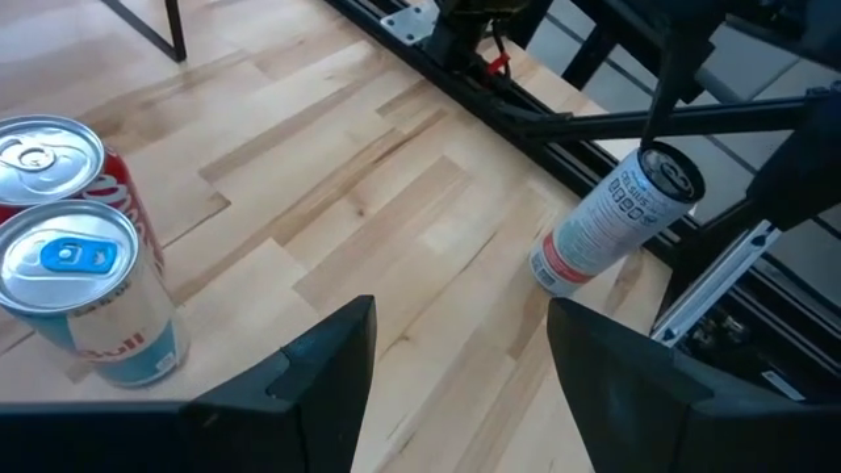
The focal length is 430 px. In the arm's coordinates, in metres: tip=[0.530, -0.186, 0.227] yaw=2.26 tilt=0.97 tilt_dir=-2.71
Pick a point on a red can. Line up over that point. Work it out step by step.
Red can: pixel (59, 166)
Spot straight below the gripper: (322, 439)
Gap right in the picture ≈ -0.155 m
Gap up in the picture ≈ 0.094 m
Picture right, in the arm's axes = (cos(yaw), sin(yaw)) = (cos(2.26), sin(2.26)) = (-0.636, 0.772)
Picture up, in the arm's axes = (-sin(yaw), cos(yaw)) = (-0.772, -0.636)
Move = gap right * picture right + gap up * picture up = -0.155 * (-0.636, 0.772) + 0.094 * (-0.772, -0.636) = (0.026, -0.179) m
Target = tip + move = (0.530, -0.186) + (0.026, -0.179) = (0.556, -0.365) m
Distance to move = sqrt(0.026^2 + (-0.179)^2) = 0.181 m
Lined up before moving (within 0.02 m)? 0.181 >= 0.02, so no
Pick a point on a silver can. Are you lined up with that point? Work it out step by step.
Silver can: pixel (83, 289)
Spot straight below the gripper: (322, 439)
Gap right in the picture ≈ -0.120 m
Gap up in the picture ≈ 0.031 m
Picture right, in the arm's axes = (cos(yaw), sin(yaw)) = (cos(2.26), sin(2.26)) = (-0.636, 0.772)
Picture up, in the arm's axes = (-sin(yaw), cos(yaw)) = (-0.772, -0.636)
Move = gap right * picture right + gap up * picture up = -0.120 * (-0.636, 0.772) + 0.031 * (-0.772, -0.636) = (0.052, -0.112) m
Target = tip + move = (0.530, -0.186) + (0.052, -0.112) = (0.582, -0.298) m
Distance to move = sqrt(0.052^2 + (-0.112)^2) = 0.123 m
Lined up (within 0.02 m)? 0.123 >= 0.02, so no
